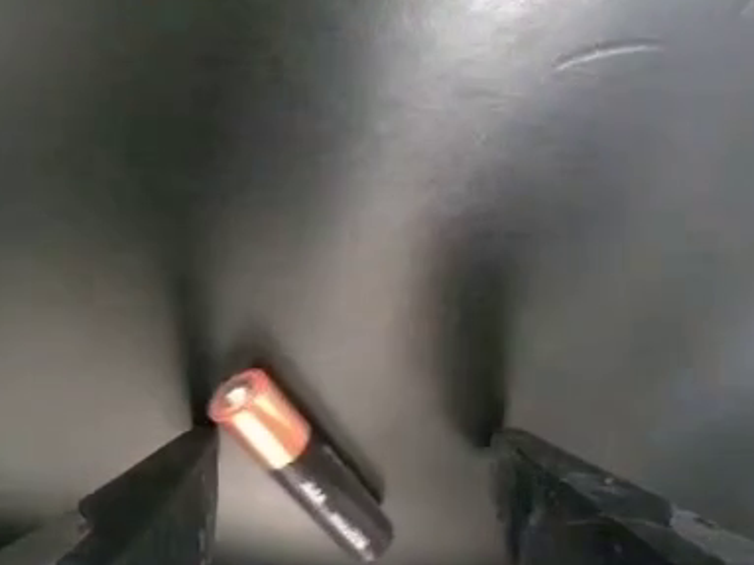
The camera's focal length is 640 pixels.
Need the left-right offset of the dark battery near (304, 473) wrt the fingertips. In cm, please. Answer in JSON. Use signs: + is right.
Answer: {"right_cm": -0.8}
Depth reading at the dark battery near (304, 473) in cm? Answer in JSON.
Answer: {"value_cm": 10.3}
